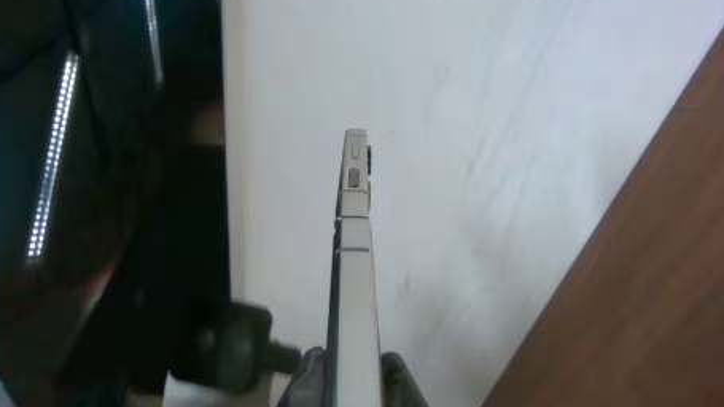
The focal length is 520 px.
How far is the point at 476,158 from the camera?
0.490 m

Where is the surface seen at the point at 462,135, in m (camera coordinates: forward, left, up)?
(0.474, -0.093, 0.063)

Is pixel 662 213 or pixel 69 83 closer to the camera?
pixel 662 213

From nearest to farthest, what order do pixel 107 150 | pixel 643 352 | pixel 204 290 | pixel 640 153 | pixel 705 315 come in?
1. pixel 705 315
2. pixel 643 352
3. pixel 640 153
4. pixel 107 150
5. pixel 204 290

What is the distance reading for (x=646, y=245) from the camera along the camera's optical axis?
1.454 feet

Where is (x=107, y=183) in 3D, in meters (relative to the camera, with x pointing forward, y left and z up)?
(0.577, 0.284, 0.023)

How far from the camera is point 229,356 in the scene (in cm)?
25.4

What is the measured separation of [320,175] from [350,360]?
448mm

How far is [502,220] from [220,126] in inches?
11.86

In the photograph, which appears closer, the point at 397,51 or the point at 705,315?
the point at 705,315

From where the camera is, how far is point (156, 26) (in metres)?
0.439

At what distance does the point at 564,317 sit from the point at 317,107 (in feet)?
1.165

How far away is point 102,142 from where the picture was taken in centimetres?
53.8

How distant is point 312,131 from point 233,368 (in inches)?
10.93

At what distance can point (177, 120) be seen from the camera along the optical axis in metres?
0.505

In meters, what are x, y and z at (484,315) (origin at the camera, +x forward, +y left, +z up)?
(0.651, -0.154, -0.140)

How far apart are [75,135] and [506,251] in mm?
476

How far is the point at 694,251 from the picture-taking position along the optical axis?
38.4cm

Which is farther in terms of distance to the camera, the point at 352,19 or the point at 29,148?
the point at 29,148

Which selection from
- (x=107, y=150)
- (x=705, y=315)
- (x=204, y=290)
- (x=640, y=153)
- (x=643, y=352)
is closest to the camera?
(x=705, y=315)

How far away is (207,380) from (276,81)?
28.2 cm

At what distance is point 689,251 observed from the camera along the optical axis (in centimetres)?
38.8

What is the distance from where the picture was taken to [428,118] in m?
0.465
